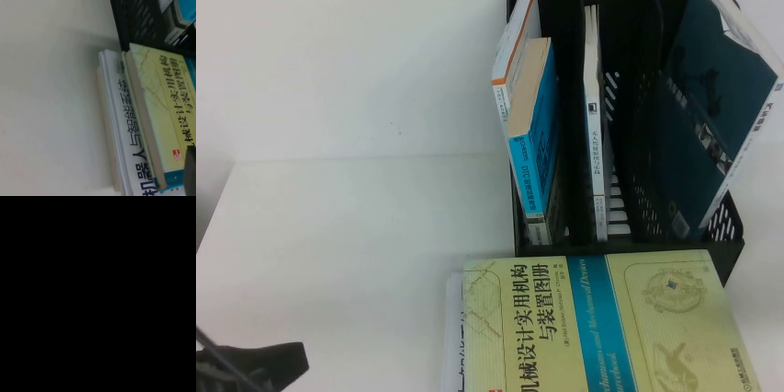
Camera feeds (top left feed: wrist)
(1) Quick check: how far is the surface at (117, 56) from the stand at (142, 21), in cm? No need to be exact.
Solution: about 9 centimetres
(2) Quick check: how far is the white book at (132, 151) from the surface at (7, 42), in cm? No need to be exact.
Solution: about 22 centimetres
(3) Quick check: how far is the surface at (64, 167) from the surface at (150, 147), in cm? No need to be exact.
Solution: about 11 centimetres
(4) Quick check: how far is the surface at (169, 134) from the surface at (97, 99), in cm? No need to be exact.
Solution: about 12 centimetres
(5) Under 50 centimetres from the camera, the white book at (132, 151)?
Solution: yep
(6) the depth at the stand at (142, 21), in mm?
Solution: about 399 millimetres
